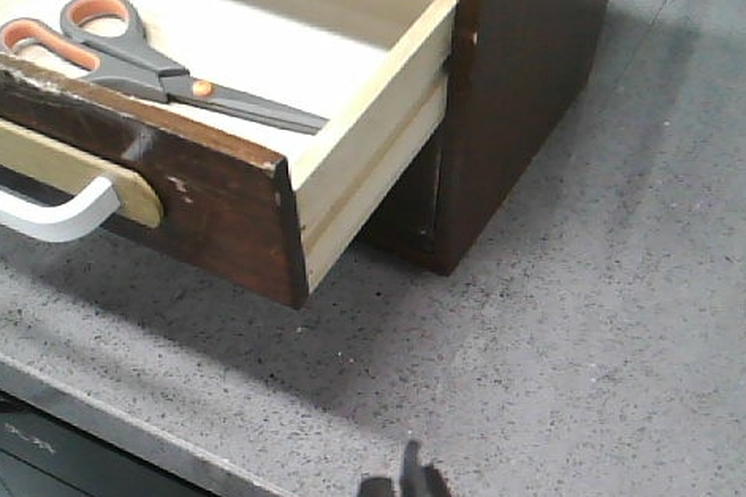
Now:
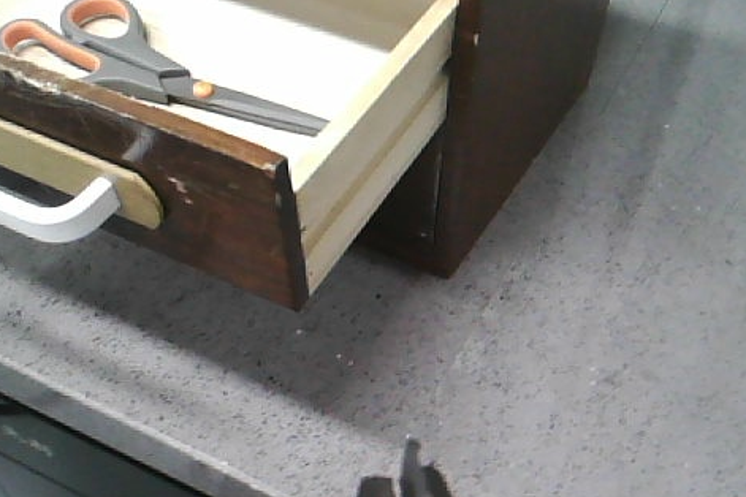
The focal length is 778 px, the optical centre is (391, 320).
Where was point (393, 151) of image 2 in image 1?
[393, 149]
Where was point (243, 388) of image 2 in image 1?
[244, 386]
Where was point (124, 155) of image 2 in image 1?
[123, 155]
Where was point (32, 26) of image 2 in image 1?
[32, 25]
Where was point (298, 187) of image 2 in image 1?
[298, 186]
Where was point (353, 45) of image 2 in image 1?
[353, 43]
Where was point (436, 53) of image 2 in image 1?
[435, 51]
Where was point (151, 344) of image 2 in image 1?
[152, 342]
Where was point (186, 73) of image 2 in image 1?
[185, 72]
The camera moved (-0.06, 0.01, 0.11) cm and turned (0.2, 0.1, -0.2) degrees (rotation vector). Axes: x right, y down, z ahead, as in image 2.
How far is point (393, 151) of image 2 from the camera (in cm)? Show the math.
Match in image 1: (393, 149)
Lens distortion: small
Without the rotation = (393, 149) rotated by (-0.2, -0.1, 0.2) degrees = (392, 152)
Parallax in x = 392 − 393 = -1 px, too small to triangulate
Estimated depth ≈ 35.2 cm
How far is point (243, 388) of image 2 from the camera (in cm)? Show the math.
Match in image 1: (244, 386)
Lens distortion: small
Without the rotation = (244, 386) rotated by (-0.2, -0.1, 0.2) degrees = (242, 388)
Parallax in x = 242 − 243 = -1 px, too small to triangulate
Estimated depth ≈ 42.7 cm
